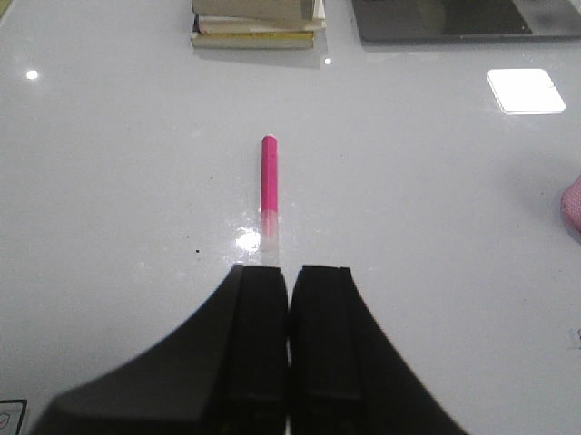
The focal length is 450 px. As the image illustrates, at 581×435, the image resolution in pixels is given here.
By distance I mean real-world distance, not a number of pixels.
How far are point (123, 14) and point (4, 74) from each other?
0.17 metres

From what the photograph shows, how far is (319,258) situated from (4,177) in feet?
1.02

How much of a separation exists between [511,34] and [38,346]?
0.61 m

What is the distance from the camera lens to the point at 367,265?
37.9 centimetres

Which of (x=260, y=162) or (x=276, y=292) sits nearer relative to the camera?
(x=276, y=292)

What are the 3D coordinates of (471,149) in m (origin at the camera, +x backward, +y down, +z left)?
(-0.461, -0.051, -0.185)

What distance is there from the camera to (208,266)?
0.38 meters

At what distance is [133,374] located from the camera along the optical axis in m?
0.07

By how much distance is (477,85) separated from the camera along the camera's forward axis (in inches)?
20.49

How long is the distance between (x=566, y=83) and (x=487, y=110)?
0.11 meters

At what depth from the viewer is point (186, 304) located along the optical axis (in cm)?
35.7

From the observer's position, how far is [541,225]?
16.03 inches

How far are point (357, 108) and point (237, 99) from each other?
134mm

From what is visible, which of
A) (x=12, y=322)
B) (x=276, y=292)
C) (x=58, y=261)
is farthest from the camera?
(x=58, y=261)

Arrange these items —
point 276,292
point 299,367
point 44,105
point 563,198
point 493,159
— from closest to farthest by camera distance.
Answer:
point 299,367
point 276,292
point 563,198
point 493,159
point 44,105

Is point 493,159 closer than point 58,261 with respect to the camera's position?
No

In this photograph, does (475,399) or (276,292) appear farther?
(475,399)

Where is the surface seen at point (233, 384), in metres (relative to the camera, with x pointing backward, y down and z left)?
(-0.077, 0.032, 0.010)

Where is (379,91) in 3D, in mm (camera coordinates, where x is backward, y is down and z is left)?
(-514, -124, -102)

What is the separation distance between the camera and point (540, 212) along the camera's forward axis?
1.364 feet

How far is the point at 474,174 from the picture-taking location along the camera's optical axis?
0.44m

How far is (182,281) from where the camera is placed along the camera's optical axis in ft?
1.21

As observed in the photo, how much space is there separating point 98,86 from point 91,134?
7.7 centimetres
